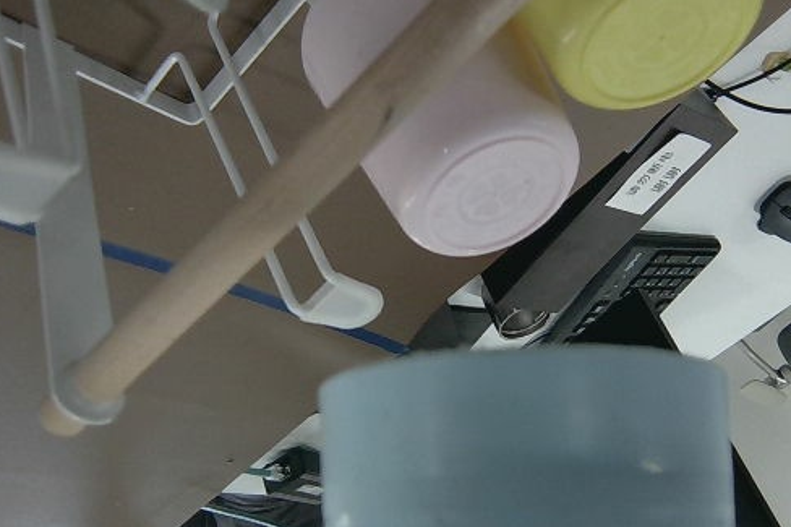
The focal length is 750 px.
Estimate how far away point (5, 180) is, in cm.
15.7
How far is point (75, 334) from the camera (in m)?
0.210
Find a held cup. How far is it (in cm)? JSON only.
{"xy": [527, 498], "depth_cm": 10.0}
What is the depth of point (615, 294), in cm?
81.8
